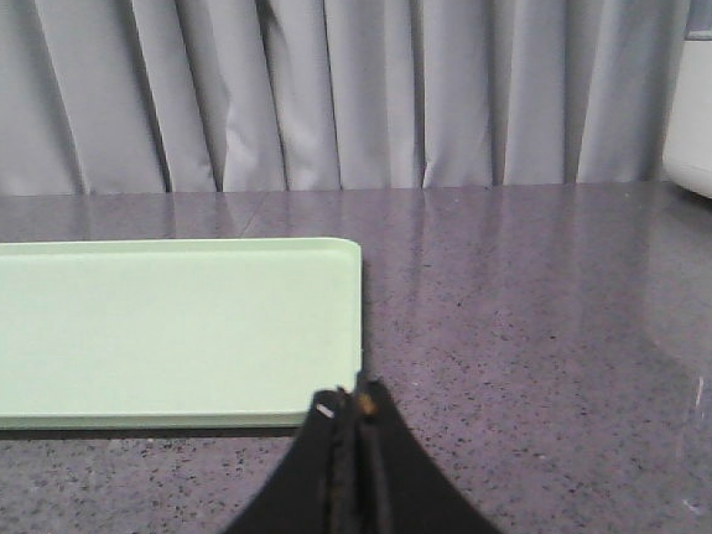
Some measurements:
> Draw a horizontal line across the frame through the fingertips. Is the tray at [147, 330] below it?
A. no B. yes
A
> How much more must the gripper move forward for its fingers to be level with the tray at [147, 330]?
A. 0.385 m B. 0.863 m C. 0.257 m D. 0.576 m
C
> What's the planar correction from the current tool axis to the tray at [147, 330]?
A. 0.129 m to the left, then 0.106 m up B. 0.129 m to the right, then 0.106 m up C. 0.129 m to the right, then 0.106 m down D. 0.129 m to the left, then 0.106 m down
D
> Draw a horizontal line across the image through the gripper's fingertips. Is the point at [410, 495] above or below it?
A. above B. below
B
